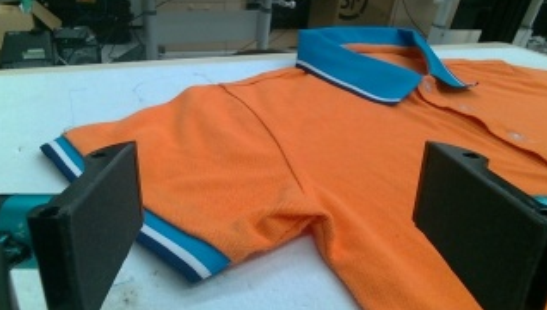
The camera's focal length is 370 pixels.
Along the viewing direction, how far away is the point at (x=279, y=247)?
The estimated depth of the point at (x=279, y=247) from the camera is 18.0 cm.
Please report the distance between the lens and the point at (x=30, y=179).
The distance from the camera to the point at (x=30, y=179) is 19.6 cm.
Tell me the distance from the viewpoint to the point at (x=492, y=224).
From the lens, the point at (x=492, y=224) is about 7.9 cm away.
farther from camera: the point at (x=516, y=271) than the point at (x=114, y=19)? Return a boolean.
false
